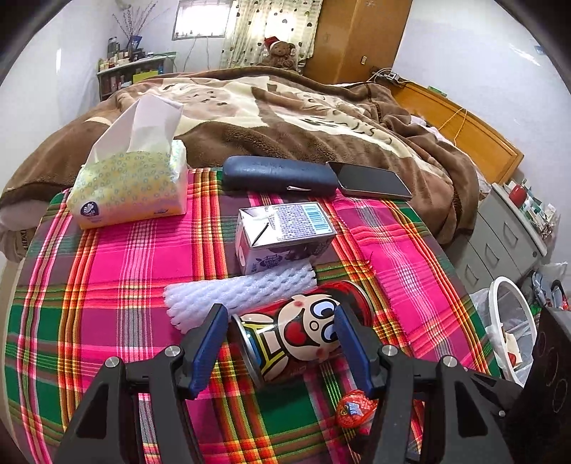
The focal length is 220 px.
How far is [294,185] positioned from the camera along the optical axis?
258 millimetres

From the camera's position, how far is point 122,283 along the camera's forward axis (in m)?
0.152

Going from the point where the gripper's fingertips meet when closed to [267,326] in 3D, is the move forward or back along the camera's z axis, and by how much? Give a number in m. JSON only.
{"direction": "back", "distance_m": 0.019}

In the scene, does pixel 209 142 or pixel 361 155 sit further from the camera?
pixel 361 155

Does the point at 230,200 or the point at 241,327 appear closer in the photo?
the point at 241,327

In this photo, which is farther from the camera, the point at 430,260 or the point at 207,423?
the point at 430,260

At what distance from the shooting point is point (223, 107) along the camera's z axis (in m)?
0.582

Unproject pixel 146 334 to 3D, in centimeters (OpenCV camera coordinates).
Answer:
(-10.3, 6.4, 13.4)

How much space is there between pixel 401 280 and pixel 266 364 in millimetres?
181

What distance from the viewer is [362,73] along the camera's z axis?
4.422 feet

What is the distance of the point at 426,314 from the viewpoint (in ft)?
0.628

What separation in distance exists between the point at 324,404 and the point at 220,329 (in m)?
0.098

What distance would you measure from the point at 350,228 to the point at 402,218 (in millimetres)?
109

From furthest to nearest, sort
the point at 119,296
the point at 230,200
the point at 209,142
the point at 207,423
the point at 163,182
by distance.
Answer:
the point at 209,142
the point at 230,200
the point at 163,182
the point at 119,296
the point at 207,423

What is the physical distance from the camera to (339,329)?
10.4 cm

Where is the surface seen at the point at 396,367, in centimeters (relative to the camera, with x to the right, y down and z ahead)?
(4.1, 4.3, 6.4)

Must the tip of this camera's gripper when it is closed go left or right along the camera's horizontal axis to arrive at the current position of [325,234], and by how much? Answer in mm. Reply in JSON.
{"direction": "right", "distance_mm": 32}

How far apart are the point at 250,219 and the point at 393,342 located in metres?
0.162

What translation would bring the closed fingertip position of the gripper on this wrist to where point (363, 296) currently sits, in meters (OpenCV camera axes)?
(0.053, -0.004, 0.006)

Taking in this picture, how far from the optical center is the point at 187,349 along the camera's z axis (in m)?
0.076

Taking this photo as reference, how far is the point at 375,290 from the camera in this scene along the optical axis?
0.201 metres

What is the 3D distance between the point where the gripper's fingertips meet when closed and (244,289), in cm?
2.9

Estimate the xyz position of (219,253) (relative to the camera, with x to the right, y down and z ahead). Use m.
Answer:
(-0.058, 0.003, 0.194)

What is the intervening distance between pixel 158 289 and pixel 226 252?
0.070 meters

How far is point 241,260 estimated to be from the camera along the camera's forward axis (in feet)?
0.557

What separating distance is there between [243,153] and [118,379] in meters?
0.406

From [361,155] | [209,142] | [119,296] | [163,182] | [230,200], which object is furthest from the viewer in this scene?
[361,155]
